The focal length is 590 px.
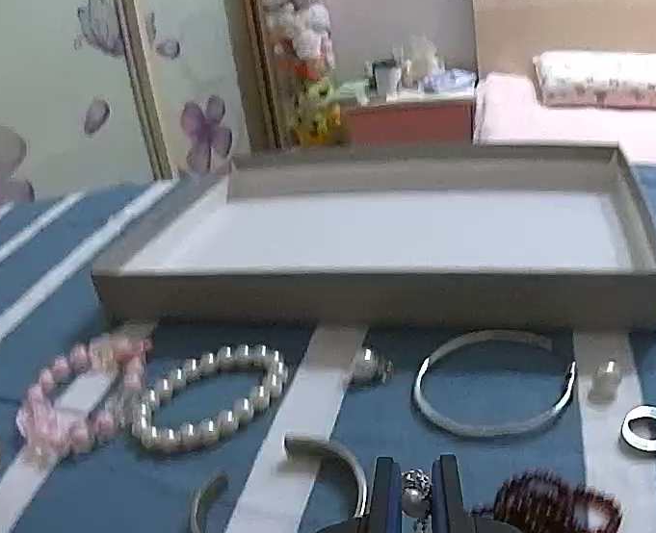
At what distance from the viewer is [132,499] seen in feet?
0.738

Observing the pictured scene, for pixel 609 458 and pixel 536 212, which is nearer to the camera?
pixel 609 458

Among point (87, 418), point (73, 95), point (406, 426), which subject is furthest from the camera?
point (73, 95)

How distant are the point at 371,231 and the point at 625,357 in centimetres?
20.3

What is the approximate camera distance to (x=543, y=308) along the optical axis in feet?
0.874

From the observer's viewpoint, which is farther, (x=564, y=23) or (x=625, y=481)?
(x=564, y=23)

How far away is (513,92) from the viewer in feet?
6.310

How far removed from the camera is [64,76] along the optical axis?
4.418 feet

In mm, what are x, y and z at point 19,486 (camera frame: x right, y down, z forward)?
(-150, 98, 241)

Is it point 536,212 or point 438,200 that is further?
point 438,200

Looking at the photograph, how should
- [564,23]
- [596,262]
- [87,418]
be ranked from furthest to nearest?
[564,23] > [596,262] > [87,418]

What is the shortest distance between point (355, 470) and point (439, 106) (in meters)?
1.906

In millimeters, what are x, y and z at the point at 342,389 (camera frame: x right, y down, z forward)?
(6, 55, 265)

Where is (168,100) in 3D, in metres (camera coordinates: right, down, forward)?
(-0.507, -0.520, 1.767)

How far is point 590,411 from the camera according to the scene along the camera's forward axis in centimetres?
22.2

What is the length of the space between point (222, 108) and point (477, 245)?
1907 mm

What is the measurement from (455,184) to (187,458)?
0.300 metres

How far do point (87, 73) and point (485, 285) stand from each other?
1.469m

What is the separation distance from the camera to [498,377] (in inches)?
9.93

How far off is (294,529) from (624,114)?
1.749 m

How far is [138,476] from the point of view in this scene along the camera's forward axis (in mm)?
237

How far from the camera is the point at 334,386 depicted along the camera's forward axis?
0.268 meters

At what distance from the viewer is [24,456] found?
26.0cm
